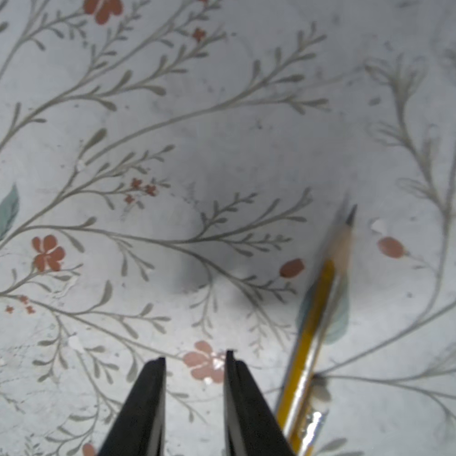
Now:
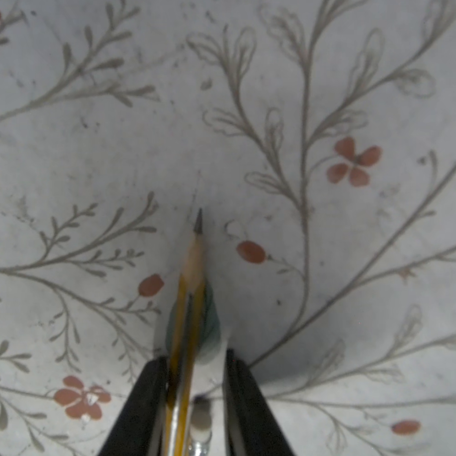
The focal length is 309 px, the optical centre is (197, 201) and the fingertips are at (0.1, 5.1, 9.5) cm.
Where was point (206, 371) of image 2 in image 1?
[329, 350]
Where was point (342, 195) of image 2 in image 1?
out of view
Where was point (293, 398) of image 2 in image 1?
[409, 384]
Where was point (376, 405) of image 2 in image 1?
out of view
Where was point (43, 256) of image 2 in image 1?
[200, 234]
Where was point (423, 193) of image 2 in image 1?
out of view
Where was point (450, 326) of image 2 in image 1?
out of view
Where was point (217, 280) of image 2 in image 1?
[354, 269]
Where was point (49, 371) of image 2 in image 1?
[183, 334]
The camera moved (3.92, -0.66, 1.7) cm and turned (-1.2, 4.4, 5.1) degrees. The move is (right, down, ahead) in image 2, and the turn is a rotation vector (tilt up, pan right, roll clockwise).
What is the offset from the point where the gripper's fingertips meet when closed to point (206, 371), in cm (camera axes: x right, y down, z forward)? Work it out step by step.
Match in image 1: (329, 350)
Lens distortion: small
Without the rotation = (329, 350) rotated by (1.2, -4.4, -5.1) degrees = (313, 327)
Parallax in x = 313 − 206 = 107 px
Pixels from centre = 313 − 197 = 116 px
Depth = (focal length × move right − pixels from centre × move ahead) ÷ parallax = (309 × 3.92 − 116 × 1.7) ÷ 107 = (1211.28 − 197.2) ÷ 107 = 1014.08 ÷ 107 = 9.5 cm
Right of the camera ≈ 0.3 cm
Down from the camera ≈ 4.9 cm
Offset = (right, down, depth) − fingertips = (0.3, 4.9, 9.5) − (0.1, 5.1, 9.5) = (0.2, -0.2, 0.0) cm
Between the fingers? yes
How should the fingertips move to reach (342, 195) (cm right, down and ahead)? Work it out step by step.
Match in image 1: out of view, so can't triangulate
Depth ≈ 7.8 cm
Right of the camera = (x − centre x) × depth ÷ focal length = (342 − 197) × 7.8 ÷ 309 = 3.7 cm
Down from the camera = (y − centre y) × depth ÷ focal length = (195 − 201) × 7.8 ÷ 309 = -0.2 cm
Offset = (right, down, depth) − fingertips = (3.7, -0.2, 7.8) − (0.1, 5.1, 9.5) = (3.6, -5.3, -1.7) cm
Between the fingers? no
